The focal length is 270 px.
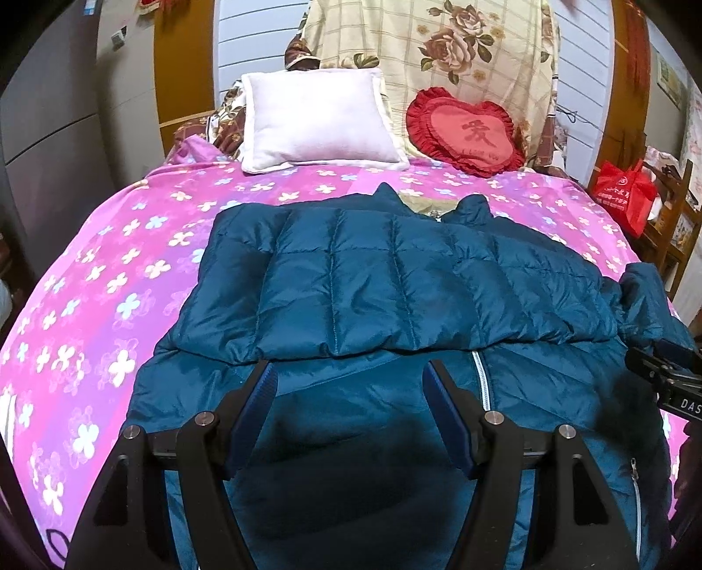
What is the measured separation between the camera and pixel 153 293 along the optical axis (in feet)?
0.879

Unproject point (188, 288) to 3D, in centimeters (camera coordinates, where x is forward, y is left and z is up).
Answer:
(27.7, 19.2, 0.7)

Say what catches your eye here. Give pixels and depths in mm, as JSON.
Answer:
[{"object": "big teal puffer jacket", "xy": [395, 281], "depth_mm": 233}, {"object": "white pillow", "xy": [316, 119], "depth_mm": 573}, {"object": "zipper", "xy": [481, 377], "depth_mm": 194}, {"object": "bed", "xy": [132, 246], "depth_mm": 342}]

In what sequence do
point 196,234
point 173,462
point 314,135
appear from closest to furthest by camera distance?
point 173,462
point 196,234
point 314,135

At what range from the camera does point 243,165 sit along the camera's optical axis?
1.814 ft

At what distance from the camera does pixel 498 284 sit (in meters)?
0.240

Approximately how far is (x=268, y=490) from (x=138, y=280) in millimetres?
318

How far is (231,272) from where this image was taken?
22.1 cm

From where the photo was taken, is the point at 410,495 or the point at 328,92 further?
the point at 328,92

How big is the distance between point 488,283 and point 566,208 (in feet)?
2.147

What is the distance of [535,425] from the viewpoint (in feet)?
0.513

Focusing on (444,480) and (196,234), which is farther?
(196,234)

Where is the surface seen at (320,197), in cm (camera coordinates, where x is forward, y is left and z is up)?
(45.5, 5.5, 17.0)

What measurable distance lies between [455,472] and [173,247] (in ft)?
1.424

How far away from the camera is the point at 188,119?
86.4cm

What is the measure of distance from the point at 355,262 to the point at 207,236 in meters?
0.251

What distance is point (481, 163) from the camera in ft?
2.464

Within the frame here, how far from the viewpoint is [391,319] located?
203 mm
